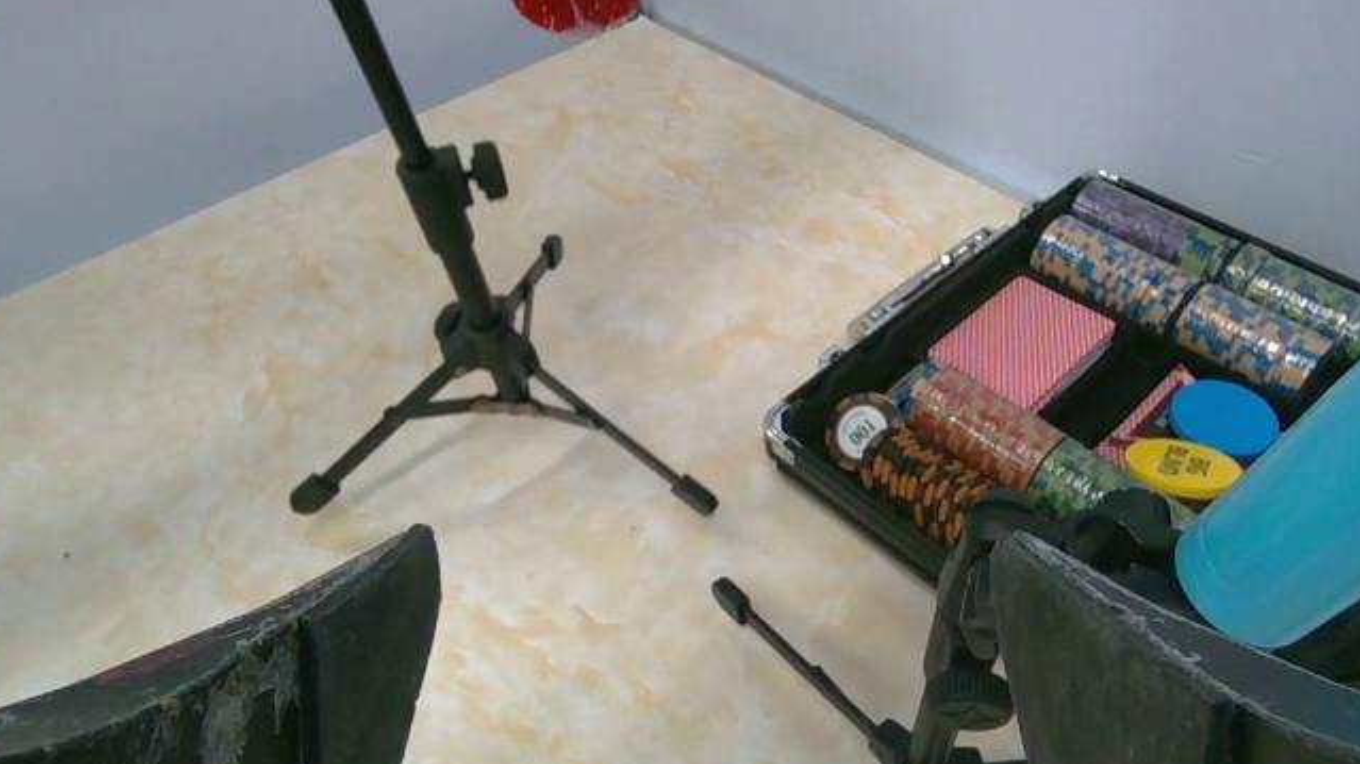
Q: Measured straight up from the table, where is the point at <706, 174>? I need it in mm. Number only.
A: 0
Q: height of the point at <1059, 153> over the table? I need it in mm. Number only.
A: 21
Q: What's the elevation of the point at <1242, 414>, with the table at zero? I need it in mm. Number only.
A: 27
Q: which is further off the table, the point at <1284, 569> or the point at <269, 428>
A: point at <1284, 569>
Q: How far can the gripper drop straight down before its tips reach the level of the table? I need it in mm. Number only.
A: 244
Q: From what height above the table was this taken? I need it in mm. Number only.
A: 369
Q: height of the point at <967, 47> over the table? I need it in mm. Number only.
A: 66
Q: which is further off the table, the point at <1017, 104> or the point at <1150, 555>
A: point at <1150, 555>
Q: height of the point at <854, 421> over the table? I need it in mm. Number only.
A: 26
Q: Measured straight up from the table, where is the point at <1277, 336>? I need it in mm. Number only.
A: 45
